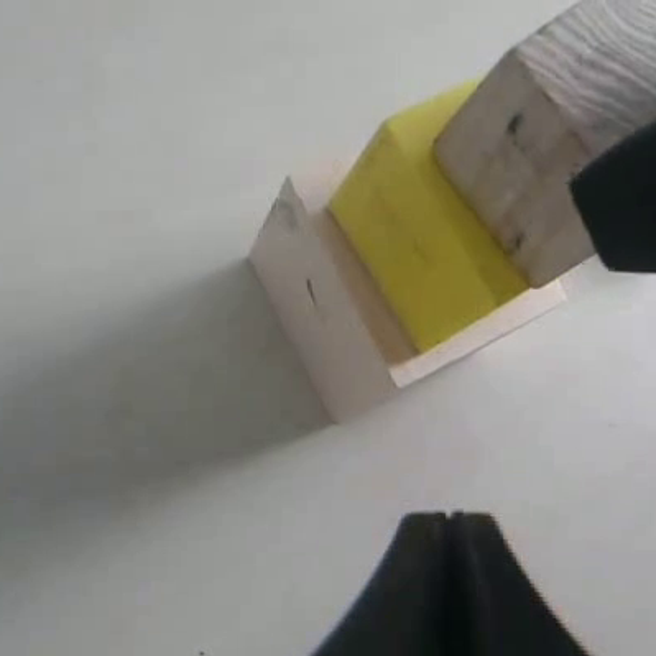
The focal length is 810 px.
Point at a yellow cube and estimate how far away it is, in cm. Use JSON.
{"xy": [441, 270], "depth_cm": 23.3}
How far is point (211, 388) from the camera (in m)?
0.32
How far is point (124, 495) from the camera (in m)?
0.30
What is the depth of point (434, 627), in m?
0.09
